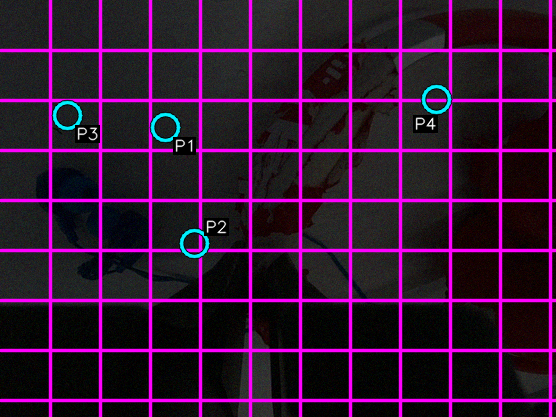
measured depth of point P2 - 14.8 centimetres
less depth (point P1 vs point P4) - point P1
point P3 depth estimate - 10.6 centimetres
